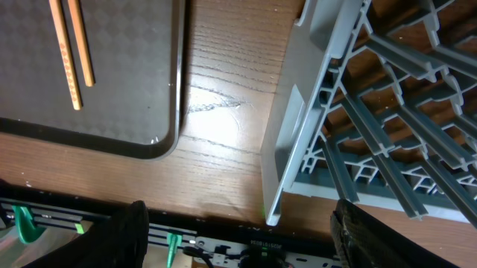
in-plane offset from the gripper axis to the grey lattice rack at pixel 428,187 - 21 centimeters to the right, then 9 centimeters down
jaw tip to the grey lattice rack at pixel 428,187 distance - 27 centimeters
